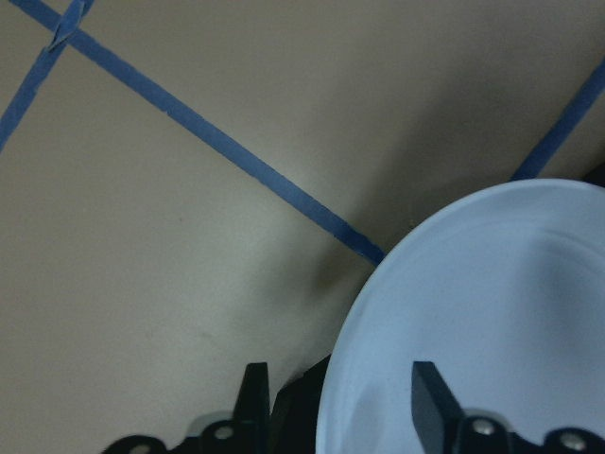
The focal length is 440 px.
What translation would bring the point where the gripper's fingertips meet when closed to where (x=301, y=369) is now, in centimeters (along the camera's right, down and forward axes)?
(-1.5, 1.7, 7.0)

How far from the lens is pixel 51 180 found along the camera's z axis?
0.23 meters

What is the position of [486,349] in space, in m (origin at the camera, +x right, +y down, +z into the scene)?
(0.083, 0.057, 0.201)

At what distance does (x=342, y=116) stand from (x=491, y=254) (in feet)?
0.31

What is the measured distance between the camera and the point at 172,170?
0.22 metres

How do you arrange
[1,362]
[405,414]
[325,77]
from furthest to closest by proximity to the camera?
[1,362] > [325,77] > [405,414]

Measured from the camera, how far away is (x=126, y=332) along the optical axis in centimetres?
23.1

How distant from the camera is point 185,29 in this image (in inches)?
8.48

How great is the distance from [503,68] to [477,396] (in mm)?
156

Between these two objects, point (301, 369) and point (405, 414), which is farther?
point (301, 369)

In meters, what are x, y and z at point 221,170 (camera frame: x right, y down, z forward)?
(-0.043, -0.028, 0.222)

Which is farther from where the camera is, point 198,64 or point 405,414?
point 198,64

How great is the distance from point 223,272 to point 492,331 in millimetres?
133

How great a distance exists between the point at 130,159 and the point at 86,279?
0.222 feet

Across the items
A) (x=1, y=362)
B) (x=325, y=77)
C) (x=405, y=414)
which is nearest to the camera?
(x=405, y=414)

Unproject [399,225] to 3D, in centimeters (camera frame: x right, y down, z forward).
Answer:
(4.7, 0.0, 22.1)

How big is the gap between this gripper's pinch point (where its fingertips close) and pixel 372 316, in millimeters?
35

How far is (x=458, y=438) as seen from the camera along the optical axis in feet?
0.36

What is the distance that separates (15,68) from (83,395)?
0.574 feet

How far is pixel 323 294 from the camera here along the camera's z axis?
0.23 metres

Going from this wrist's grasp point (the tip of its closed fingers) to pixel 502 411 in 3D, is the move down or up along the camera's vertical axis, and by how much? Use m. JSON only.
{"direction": "down", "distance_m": 0.028}

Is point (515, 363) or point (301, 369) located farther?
point (301, 369)

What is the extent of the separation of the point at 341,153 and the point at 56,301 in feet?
0.56

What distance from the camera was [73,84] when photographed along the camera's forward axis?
221mm

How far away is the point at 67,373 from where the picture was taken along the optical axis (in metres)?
0.23

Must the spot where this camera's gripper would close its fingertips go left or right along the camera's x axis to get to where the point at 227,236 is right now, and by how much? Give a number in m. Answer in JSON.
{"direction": "left", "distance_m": 0.053}

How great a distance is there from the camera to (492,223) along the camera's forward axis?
0.18 m
